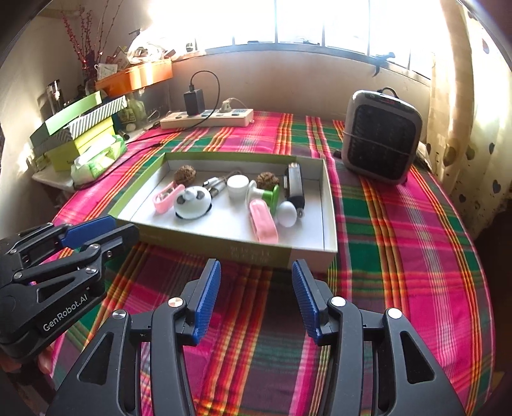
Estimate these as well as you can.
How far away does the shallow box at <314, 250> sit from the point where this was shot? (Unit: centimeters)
14.5 centimeters
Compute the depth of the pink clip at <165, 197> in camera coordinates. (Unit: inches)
9.4 inches
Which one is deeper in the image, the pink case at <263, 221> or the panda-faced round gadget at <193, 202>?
the panda-faced round gadget
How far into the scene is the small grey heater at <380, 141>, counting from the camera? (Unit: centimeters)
22.2 centimeters
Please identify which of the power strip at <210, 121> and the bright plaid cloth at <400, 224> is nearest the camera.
the bright plaid cloth
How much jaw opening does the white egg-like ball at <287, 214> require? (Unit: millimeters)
23 millimeters
